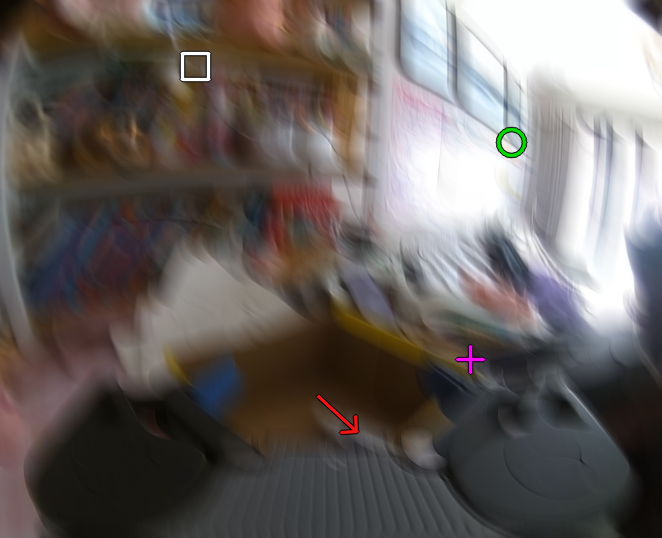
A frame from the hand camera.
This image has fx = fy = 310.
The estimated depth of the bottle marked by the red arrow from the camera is 31 cm.
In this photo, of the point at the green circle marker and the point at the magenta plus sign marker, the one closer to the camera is the point at the magenta plus sign marker.
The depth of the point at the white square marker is 50 cm.
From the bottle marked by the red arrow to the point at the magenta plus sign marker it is 30 cm.
